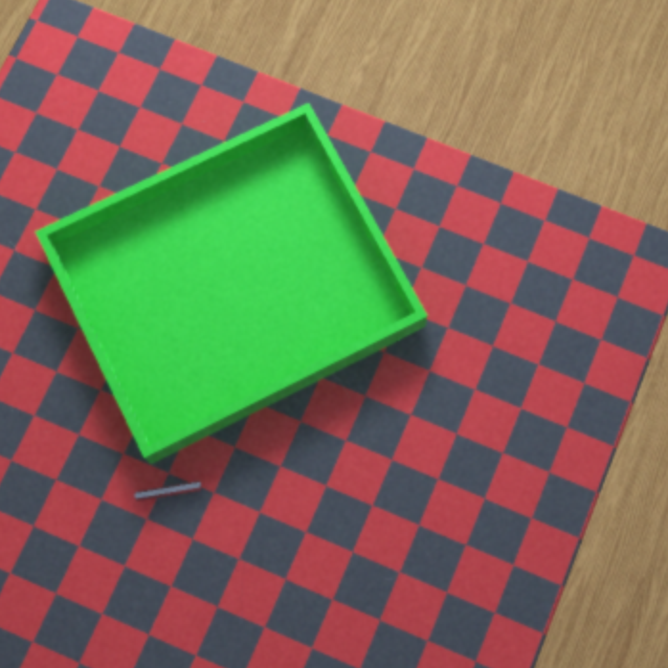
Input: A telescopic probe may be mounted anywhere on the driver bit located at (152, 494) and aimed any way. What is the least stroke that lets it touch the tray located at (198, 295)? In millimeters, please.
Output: ~17 millimeters
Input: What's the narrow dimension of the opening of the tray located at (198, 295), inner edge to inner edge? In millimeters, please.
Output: ~161 millimeters
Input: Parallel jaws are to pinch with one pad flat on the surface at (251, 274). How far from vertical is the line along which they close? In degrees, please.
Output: ~0°
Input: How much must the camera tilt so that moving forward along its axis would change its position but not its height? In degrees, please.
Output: ~74°
